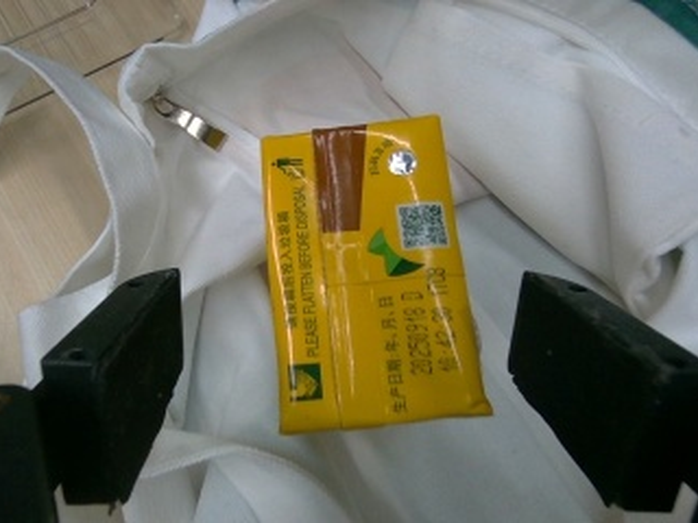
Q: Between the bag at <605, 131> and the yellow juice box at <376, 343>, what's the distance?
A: approx. 14.0 centimeters
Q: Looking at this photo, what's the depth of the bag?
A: approx. 17.1 centimeters
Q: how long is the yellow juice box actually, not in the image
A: approx. 6.1 centimeters
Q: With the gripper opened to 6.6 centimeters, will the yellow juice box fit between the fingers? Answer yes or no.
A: yes
